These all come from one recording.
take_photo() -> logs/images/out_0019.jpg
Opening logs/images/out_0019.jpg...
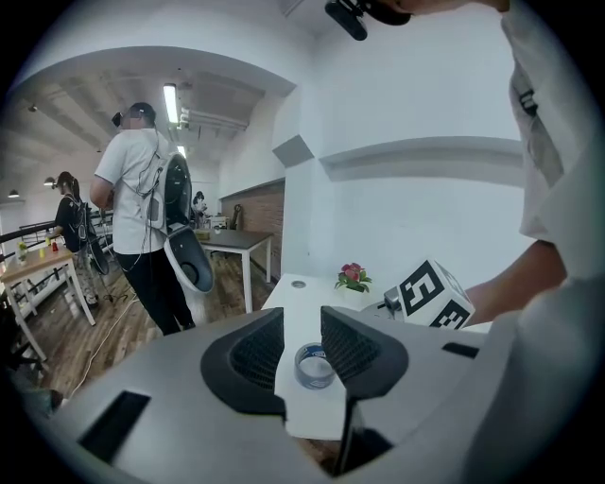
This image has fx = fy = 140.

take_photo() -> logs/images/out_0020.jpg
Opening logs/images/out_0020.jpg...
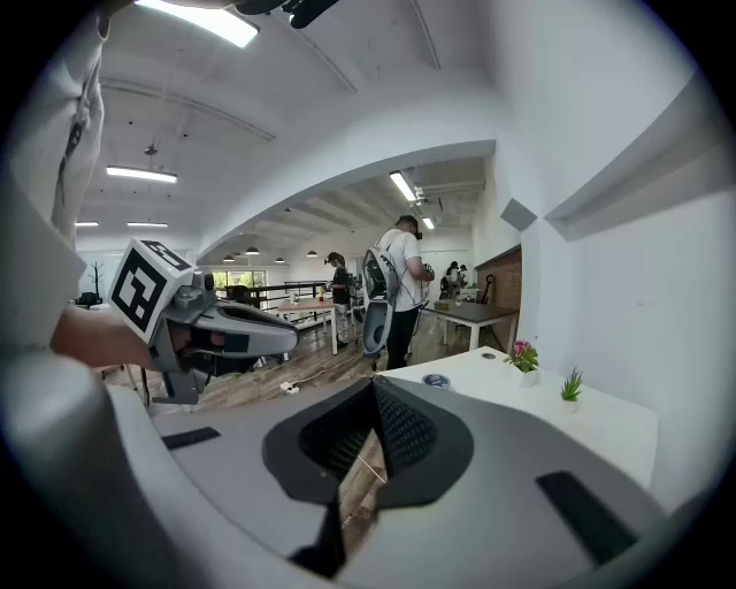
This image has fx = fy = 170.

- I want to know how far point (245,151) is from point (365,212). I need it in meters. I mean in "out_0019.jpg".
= 2.65
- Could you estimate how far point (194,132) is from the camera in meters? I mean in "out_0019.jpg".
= 2.35
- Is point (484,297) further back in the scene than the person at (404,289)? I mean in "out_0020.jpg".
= Yes
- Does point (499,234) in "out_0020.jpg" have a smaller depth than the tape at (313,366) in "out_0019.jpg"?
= No
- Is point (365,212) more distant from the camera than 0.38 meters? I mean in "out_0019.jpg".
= Yes
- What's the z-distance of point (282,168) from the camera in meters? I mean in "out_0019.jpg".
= 1.45
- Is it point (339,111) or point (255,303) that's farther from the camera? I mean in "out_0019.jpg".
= point (255,303)
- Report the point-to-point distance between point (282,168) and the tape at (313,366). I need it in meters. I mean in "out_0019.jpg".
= 1.61
